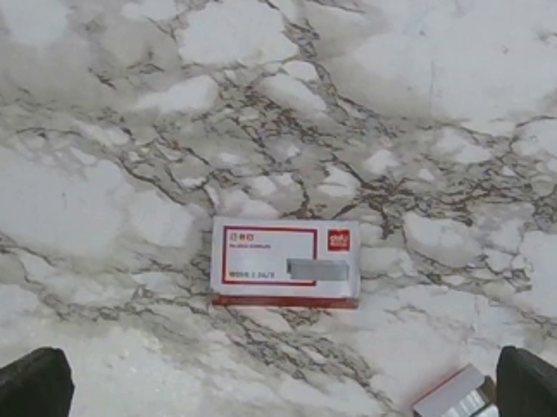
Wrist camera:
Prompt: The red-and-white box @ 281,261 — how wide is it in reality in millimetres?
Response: The red-and-white box @ 281,261: about 39 mm.

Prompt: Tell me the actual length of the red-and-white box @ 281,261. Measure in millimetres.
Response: My estimate is 66 mm.

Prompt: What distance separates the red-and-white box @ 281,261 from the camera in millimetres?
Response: Around 339 mm.

